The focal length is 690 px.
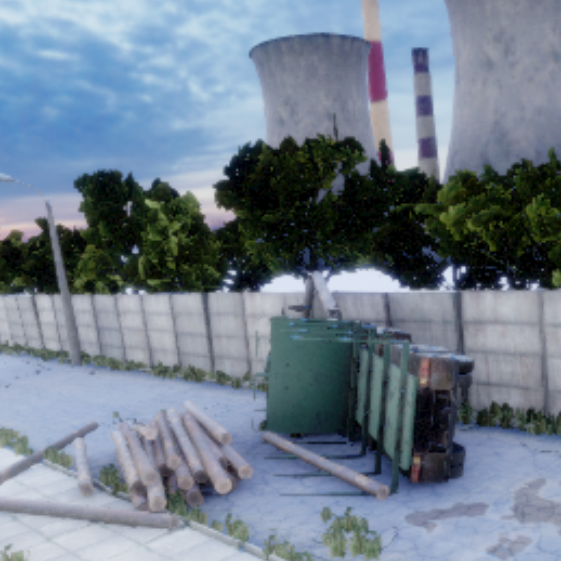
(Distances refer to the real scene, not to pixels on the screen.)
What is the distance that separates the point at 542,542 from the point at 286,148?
24546 millimetres

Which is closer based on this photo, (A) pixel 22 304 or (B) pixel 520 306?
(B) pixel 520 306

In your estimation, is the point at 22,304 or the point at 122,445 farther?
the point at 22,304

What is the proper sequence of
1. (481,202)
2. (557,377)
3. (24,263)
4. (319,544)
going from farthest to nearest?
(24,263), (481,202), (557,377), (319,544)

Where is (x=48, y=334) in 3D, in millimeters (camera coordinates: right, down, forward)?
(-14242, 3813, 47552)

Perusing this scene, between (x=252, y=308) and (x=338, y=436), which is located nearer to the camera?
(x=338, y=436)

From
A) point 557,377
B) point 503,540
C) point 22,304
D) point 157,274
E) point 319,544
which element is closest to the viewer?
point 503,540

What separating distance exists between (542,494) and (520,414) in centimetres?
585

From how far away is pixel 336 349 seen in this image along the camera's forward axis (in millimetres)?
19597

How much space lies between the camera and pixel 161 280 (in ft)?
122

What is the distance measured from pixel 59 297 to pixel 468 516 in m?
36.5

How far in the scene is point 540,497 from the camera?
43.0ft

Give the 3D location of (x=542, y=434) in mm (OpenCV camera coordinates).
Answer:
(6863, 4006, 16897)

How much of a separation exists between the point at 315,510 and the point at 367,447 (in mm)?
4162

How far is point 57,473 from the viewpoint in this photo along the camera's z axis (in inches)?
778

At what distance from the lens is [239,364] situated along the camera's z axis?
3050 centimetres

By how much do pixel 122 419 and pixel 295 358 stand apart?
28.9 feet

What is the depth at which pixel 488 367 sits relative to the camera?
19.7m

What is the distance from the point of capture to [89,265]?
44.7m

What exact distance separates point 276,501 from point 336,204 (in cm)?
1505

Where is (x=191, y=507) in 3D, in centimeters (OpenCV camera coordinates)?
(-178, 479, 1452)

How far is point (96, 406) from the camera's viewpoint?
28540 mm

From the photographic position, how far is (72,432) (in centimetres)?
2318
